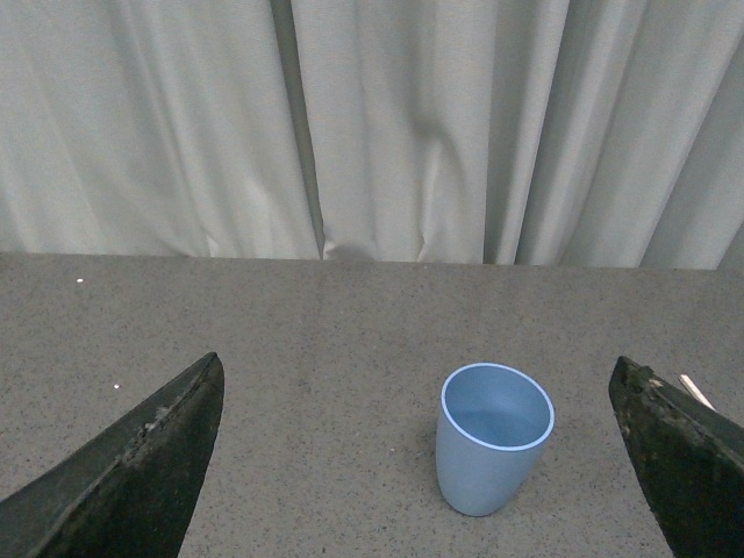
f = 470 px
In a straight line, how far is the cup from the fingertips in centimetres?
about 30.2 cm

